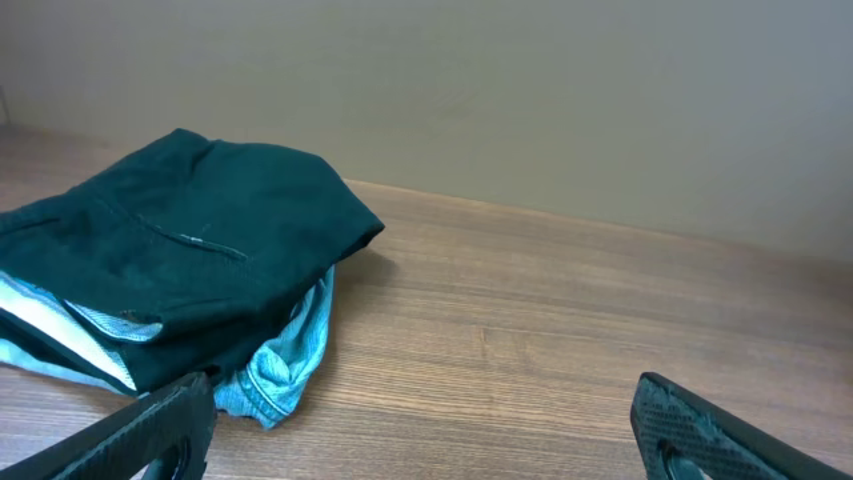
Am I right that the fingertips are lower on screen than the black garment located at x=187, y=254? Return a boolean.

True.

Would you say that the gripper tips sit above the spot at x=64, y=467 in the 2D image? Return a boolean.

True.

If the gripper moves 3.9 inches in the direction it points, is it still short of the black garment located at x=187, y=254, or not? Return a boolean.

True

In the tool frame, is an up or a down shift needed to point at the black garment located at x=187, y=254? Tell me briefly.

You'd move down.

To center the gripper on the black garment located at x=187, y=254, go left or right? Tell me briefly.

Left, as far as I can tell.

